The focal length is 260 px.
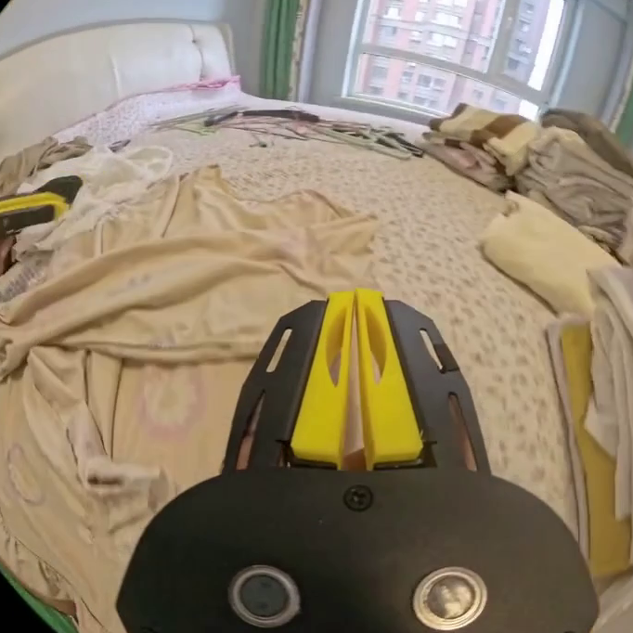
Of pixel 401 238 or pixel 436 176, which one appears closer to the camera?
pixel 401 238

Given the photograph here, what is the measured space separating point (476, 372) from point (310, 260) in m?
0.231

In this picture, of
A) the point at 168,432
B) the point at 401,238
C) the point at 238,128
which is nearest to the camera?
the point at 168,432

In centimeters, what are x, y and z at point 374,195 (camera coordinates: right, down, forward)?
(11.8, -25.8, 50.7)

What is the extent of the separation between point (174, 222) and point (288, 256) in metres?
0.215

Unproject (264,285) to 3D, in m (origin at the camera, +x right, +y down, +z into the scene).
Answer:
(-0.059, -0.034, 0.292)

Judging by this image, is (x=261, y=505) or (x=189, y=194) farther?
(x=189, y=194)

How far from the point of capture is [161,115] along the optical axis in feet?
3.227

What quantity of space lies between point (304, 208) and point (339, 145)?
1.801ft

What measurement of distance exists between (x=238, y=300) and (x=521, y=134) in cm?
90.9

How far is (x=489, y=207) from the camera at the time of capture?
1.752 ft

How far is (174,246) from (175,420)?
22.2 centimetres

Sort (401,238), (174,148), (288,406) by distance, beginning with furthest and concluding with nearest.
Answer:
1. (174,148)
2. (401,238)
3. (288,406)

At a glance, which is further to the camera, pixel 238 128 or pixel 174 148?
pixel 238 128

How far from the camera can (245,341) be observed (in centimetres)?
24.3

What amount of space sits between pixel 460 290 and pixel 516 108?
277.3 cm

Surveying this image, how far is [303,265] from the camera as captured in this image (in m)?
0.310

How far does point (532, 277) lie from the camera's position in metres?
0.304

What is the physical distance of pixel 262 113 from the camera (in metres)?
1.055

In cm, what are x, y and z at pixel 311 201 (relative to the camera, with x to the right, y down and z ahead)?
(-1.3, -19.3, 41.5)

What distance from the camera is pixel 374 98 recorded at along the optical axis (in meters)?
1.876

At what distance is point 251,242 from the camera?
0.333m

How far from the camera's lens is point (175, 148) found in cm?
71.1
